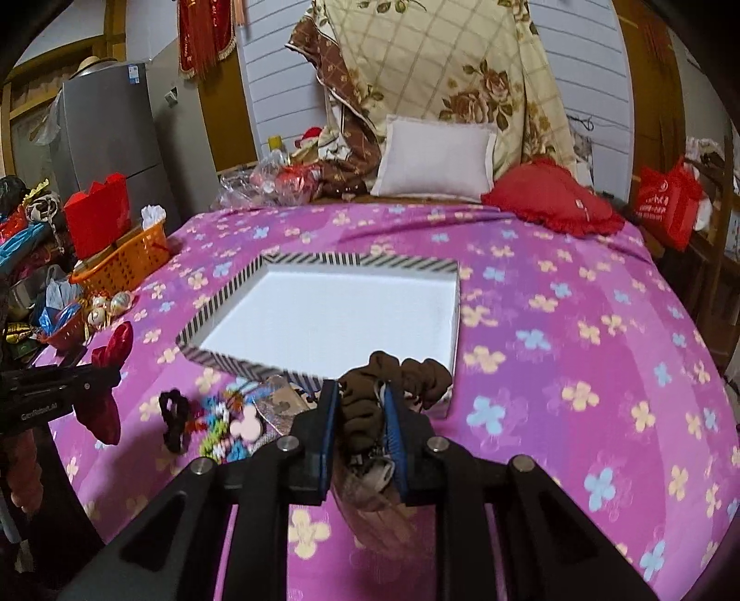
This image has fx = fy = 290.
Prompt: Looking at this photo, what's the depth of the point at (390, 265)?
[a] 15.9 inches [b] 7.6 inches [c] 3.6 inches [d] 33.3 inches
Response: a

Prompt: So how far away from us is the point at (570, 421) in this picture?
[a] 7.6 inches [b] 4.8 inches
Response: a

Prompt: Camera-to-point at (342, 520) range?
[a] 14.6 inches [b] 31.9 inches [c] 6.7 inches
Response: c

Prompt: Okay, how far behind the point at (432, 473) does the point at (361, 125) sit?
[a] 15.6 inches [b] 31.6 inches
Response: b

